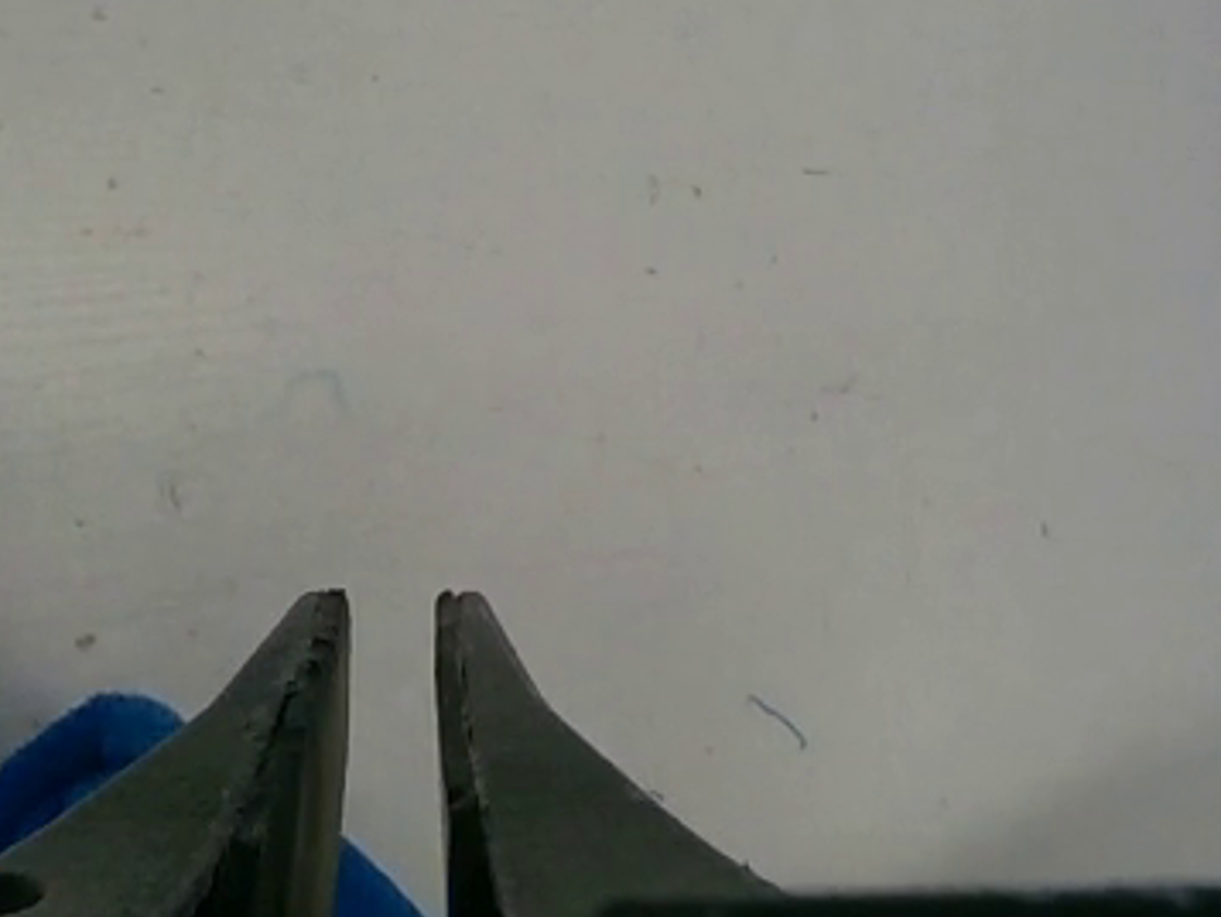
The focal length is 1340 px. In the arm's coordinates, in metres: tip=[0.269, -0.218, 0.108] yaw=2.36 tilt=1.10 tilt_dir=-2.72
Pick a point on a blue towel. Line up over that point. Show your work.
Blue towel: pixel (94, 747)
Where the gripper would land: (81, 598)
Error right in the picture ≈ 0.000 m
Error up in the picture ≈ -0.024 m
Picture right, in the arm's axes = (cos(yaw), sin(yaw)) = (cos(2.36), sin(2.36)) = (-0.710, 0.704)
Picture up, in the arm's axes = (-sin(yaw), cos(yaw)) = (-0.704, -0.710)
Move = error right * picture right + error up * picture up = 0.000 * (-0.710, 0.704) + (-0.024) * (-0.704, -0.710) = (0.017, 0.017) m
New position = tip + move = (0.269, -0.218) + (0.017, 0.017) = (0.286, -0.201) m
Distance to move = sqrt(0.017^2 + 0.017^2) = 0.024 m
Lined up already (within 0.02 m)? 0.024 >= 0.02, so no
